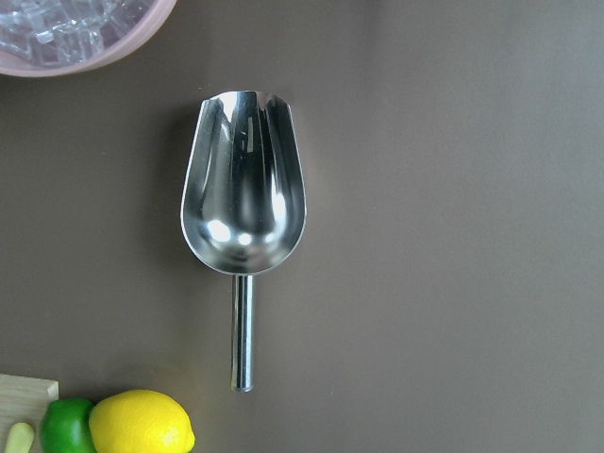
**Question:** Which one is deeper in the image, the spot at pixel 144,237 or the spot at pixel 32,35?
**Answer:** spot at pixel 144,237

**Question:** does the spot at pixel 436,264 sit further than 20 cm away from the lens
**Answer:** Yes

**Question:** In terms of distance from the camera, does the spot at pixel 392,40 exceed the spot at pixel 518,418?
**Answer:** No

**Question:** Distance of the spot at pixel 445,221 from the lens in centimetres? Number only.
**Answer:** 38.2

